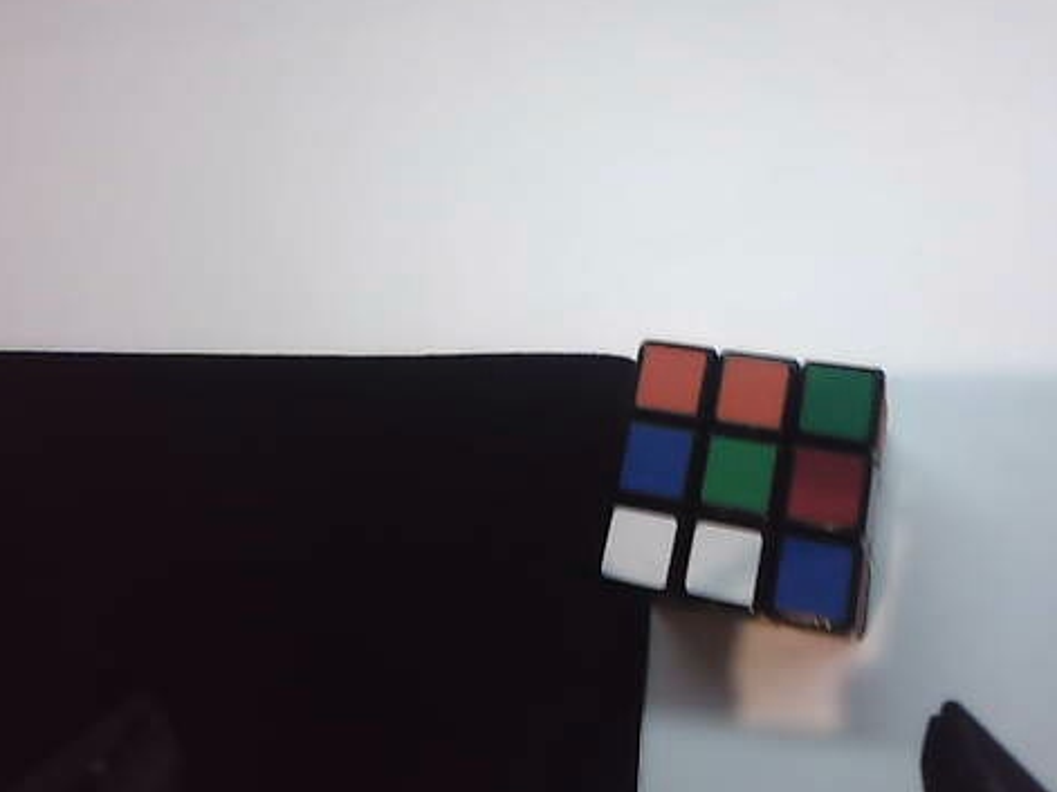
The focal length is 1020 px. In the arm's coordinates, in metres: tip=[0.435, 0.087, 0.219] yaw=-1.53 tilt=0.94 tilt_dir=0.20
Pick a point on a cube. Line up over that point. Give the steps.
Cube: at (750, 483)
Going straight down, the gripper lands at: (766, 749)
Error right in the image: about 0.004 m
Error up in the image: about 0.055 m
Image right, in the arm's axes = (cos(yaw), sin(yaw)) = (cos(-1.53), sin(-1.53)) = (0.041, -0.999)
Image up, in the arm's axes = (-sin(yaw), cos(yaw)) = (0.999, 0.041)
Move = error right * image right + error up * image up = 0.004 * (0.041, -0.999) + 0.055 * (0.999, 0.041) = (0.055, -0.002) m
New position = tip + move = (0.435, 0.087) + (0.055, -0.002) = (0.490, 0.085) m
Length of the move = sqrt(0.055^2 + (-0.002)^2) = 0.055 m
Lined up to begin with (within 0.02 m)? 0.055 >= 0.02, so no
